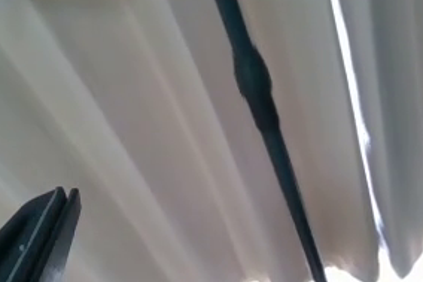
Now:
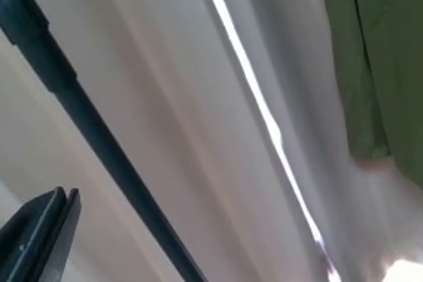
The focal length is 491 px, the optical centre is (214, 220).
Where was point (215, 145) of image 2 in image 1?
[308, 142]
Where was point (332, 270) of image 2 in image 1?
[383, 245]
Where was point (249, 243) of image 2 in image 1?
[315, 220]
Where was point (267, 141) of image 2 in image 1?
[356, 143]
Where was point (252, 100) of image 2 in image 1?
[351, 111]
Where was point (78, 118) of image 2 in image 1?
[273, 146]
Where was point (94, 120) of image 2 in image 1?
[282, 147]
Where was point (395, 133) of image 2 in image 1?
out of view
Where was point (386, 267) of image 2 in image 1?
out of view
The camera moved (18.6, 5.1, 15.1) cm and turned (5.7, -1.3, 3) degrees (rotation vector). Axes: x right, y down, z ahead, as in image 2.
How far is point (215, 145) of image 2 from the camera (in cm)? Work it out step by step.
In image 1: (308, 142)
Lens distortion: small
Without the rotation = (308, 142) rotated by (-5.7, 1.3, -3) degrees = (316, 186)
Parallax in x = 316 - 215 = 101 px
Pixels from centre = 316 - 214 = 102 px
Depth = (focal length × move right - pixels from centre × move ahead) / parallax = (491 × 18.6 - 102 × 15.1) / 101 = (9132.6 - 1540.2) / 101 = 7592.4 / 101 = 75.2 cm
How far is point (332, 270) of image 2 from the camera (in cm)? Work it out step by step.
In image 1: (383, 245)
Lens distortion: small
Without the rotation = (383, 245) rotated by (-5.7, 1.3, -3) degrees = (400, 285)
Parallax in x = 400 - 332 = 68 px
Pixels from centre = 400 - 214 = 186 px
Depth = (focal length × move right - pixels from centre × move ahead) / parallax = (491 × 18.6 - 186 × 15.1) / 68 = (9132.6 - 2808.6) / 68 = 6324 / 68 = 93.0 cm
